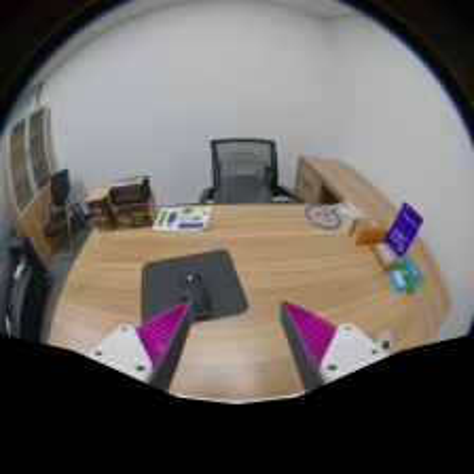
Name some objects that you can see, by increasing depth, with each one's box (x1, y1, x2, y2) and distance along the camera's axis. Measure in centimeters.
1. black computer mouse: [178, 273, 212, 317]; 39.5 cm
2. black mouse pad: [142, 250, 248, 324]; 45.0 cm
3. brown cardboard box: [87, 186, 116, 231]; 51.5 cm
4. orange box: [349, 218, 389, 245]; 52.6 cm
5. brown cardboard box: [112, 193, 157, 231]; 56.8 cm
6. sticker sheet: [152, 207, 212, 231]; 65.3 cm
7. sticker sheet: [305, 201, 364, 231]; 68.7 cm
8. black office chair: [199, 138, 305, 203]; 102.1 cm
9. wooden cabinet: [294, 157, 343, 203]; 119.0 cm

